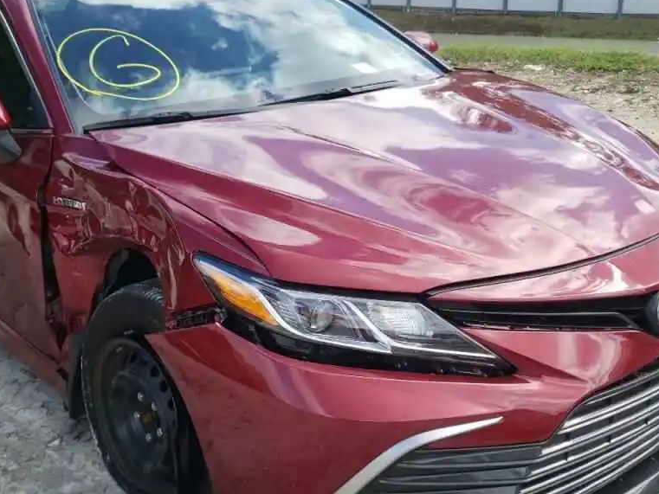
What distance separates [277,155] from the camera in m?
2.66

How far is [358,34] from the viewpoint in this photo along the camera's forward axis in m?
3.82

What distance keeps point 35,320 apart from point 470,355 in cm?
171

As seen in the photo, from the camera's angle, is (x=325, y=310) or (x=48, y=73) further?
(x=48, y=73)

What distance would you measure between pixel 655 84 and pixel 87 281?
30.0 ft

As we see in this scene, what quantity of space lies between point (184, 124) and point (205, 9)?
742mm

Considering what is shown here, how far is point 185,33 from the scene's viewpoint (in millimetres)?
3315

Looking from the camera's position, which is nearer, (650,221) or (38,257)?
(650,221)

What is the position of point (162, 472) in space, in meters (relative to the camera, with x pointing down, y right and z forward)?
(0.63, -0.47, 2.59)

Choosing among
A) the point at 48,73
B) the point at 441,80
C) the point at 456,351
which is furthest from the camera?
the point at 441,80

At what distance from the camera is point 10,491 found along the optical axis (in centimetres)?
300

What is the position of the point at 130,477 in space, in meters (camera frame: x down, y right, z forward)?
(0.67, -0.58, 2.72)

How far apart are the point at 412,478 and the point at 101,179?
4.07ft

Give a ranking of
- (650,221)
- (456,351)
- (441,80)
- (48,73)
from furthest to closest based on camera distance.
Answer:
(441,80)
(48,73)
(650,221)
(456,351)

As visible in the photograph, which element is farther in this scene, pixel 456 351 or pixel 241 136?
pixel 241 136

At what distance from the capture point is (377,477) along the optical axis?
80.8 inches

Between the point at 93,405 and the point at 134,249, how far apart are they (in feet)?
1.89

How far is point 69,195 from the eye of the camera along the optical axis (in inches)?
109

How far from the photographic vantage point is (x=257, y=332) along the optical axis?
2.15 m

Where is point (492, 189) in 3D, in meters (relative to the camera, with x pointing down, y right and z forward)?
(-0.15, 0.43, 2.50)

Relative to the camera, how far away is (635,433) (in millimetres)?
2316

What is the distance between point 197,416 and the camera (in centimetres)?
230

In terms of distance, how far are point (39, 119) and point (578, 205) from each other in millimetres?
1682
